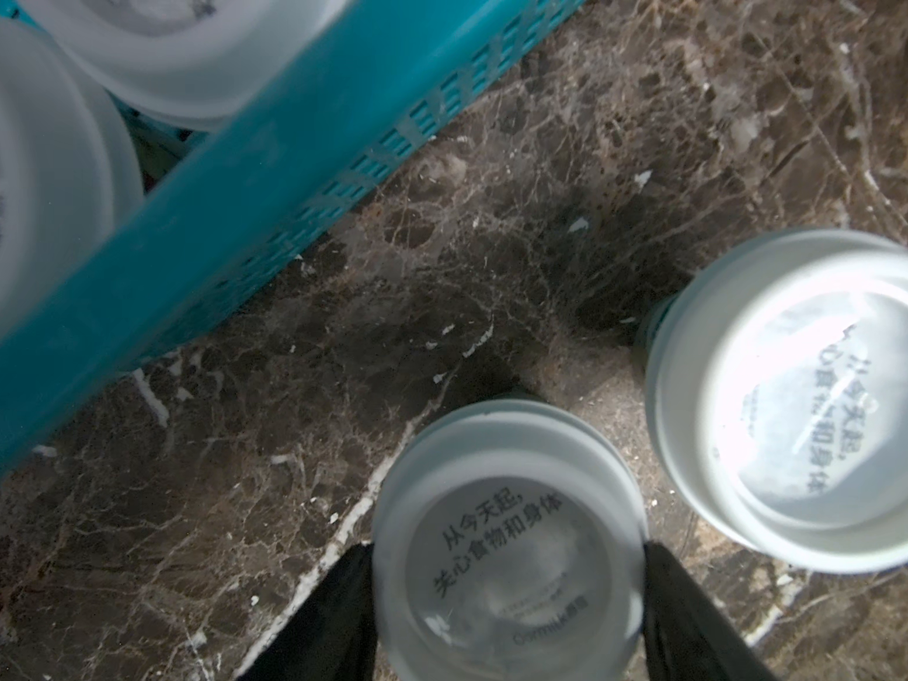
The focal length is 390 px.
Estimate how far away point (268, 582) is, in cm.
17.6
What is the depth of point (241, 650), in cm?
18.1
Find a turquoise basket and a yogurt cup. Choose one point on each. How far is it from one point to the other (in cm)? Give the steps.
Turquoise basket: pixel (239, 208), depth ~ 5.6 cm
Yogurt cup: pixel (834, 381), depth ~ 8.7 cm
Difference in the image plane ~ 11.3 cm
Depth difference = 8.7 - 5.6 = 3.1 cm
Distance = sqrt(difference in the image plane**2 + depth difference**2) = sqrt(11.3**2 + 3.1**2) = 11.7 cm
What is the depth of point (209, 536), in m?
0.175
